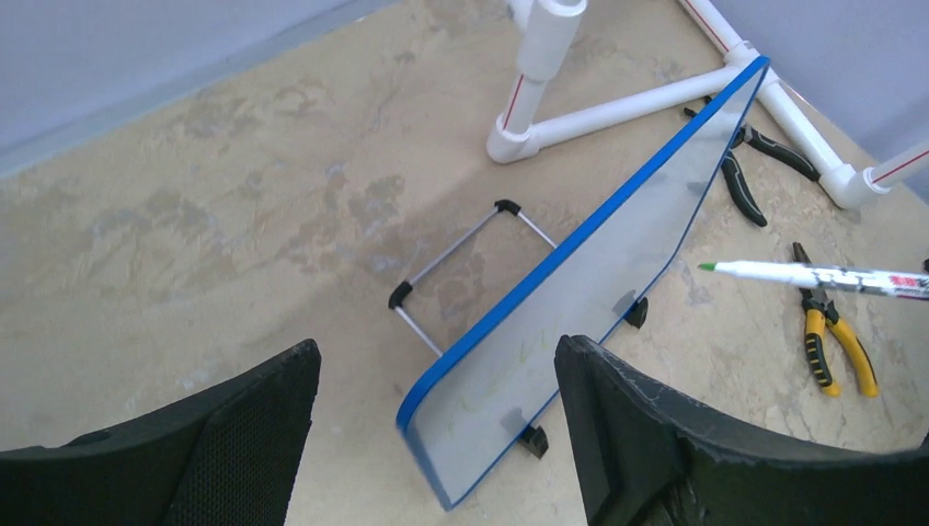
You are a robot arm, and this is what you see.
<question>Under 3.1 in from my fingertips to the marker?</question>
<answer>No</answer>
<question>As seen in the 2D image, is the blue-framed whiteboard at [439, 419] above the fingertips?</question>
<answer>No</answer>
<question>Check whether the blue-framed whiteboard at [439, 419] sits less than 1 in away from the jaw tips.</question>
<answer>No</answer>
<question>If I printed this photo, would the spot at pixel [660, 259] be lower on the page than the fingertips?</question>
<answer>No</answer>
